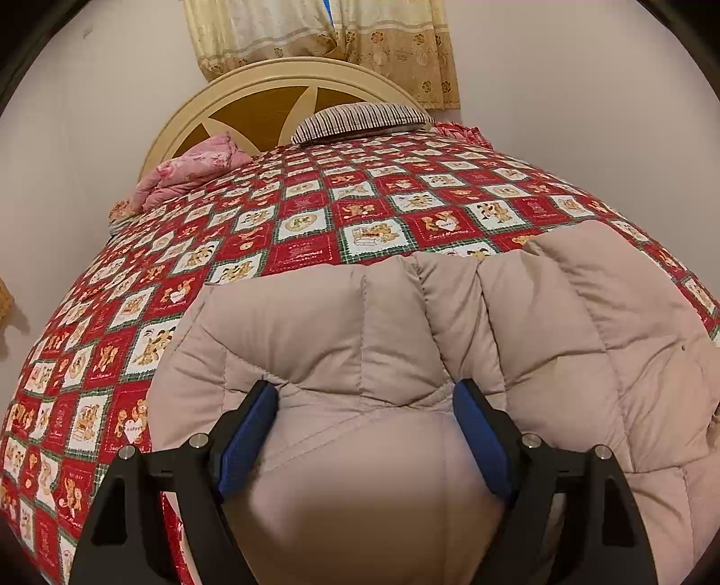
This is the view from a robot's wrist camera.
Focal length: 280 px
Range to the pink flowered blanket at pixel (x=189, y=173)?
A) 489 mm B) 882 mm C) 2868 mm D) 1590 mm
B
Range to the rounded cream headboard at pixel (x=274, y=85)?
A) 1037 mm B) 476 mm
A
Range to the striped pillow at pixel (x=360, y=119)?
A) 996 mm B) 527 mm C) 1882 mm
A
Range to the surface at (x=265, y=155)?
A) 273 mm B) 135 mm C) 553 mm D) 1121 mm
D
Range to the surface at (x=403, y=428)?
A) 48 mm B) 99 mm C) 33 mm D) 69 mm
B
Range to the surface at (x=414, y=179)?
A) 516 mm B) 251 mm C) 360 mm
A
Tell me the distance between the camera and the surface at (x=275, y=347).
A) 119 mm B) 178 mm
A
